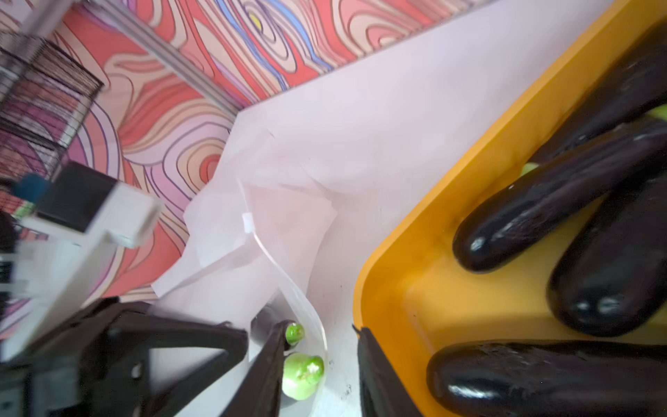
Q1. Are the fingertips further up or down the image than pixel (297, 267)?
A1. down

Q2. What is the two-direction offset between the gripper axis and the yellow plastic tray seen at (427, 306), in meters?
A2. right by 0.098 meters, then down by 0.088 meters

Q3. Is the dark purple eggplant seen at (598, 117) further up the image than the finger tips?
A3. yep

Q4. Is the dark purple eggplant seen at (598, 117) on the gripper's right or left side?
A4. right

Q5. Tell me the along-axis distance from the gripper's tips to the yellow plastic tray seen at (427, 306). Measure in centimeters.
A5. ~9.6 centimeters

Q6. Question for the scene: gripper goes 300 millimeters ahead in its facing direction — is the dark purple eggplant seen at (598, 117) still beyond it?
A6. nope

